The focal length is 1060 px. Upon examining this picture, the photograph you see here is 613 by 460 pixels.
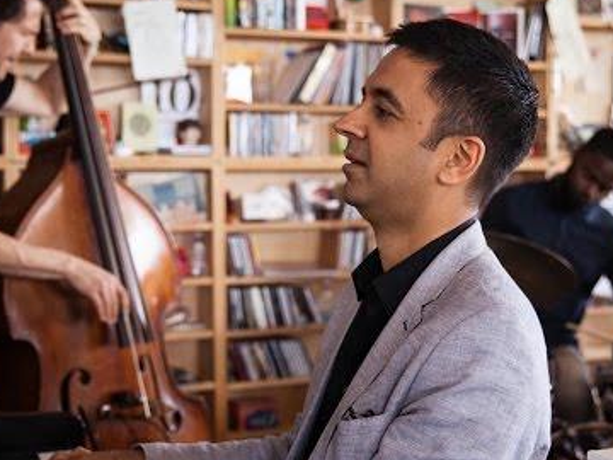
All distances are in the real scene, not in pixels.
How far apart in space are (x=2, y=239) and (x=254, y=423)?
8.04 ft

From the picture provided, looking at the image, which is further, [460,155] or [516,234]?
[516,234]

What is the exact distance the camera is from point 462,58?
1.39 metres

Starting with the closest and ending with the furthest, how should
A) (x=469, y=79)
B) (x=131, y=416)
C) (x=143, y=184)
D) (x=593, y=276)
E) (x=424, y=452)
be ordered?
(x=424, y=452)
(x=469, y=79)
(x=131, y=416)
(x=593, y=276)
(x=143, y=184)

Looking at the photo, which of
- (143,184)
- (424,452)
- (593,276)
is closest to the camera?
(424,452)

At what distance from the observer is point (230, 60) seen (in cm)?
471

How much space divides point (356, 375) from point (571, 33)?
13.7ft

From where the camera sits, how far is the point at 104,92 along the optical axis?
452 cm

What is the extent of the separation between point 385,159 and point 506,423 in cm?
39

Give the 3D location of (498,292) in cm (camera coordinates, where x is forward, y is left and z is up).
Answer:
(129, -23, -8)

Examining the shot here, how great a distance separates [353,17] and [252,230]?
1045 millimetres

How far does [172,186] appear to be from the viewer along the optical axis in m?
4.63

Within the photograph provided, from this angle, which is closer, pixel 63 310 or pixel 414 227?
pixel 414 227

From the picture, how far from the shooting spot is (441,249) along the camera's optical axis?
4.65 ft

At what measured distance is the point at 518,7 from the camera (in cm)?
526

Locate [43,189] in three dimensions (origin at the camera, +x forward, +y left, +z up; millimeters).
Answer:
(2607, 643, 98)

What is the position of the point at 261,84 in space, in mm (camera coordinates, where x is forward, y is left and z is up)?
(4816, 203, 653)

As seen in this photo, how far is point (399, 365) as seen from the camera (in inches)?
50.0

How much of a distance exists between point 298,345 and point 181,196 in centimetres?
84

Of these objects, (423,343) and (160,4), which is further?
(160,4)

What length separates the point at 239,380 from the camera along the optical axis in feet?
15.2

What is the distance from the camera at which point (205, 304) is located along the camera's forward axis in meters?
4.69

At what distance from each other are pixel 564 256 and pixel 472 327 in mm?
2766
